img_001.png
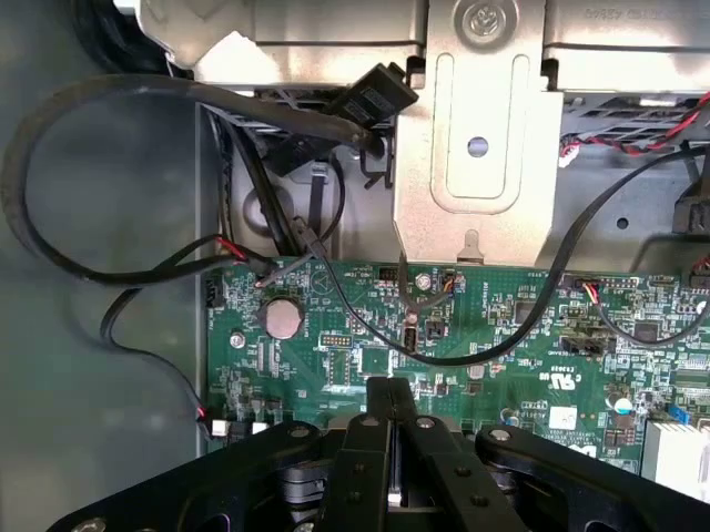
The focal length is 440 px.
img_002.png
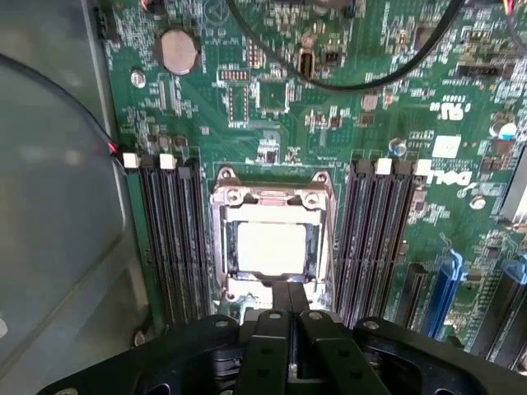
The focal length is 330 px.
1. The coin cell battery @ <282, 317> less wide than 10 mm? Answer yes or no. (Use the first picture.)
No.
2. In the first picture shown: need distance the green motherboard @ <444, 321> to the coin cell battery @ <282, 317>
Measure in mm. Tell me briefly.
I'd say 82 mm.
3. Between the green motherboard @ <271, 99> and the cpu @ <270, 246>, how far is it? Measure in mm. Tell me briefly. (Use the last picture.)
They're about 90 mm apart.
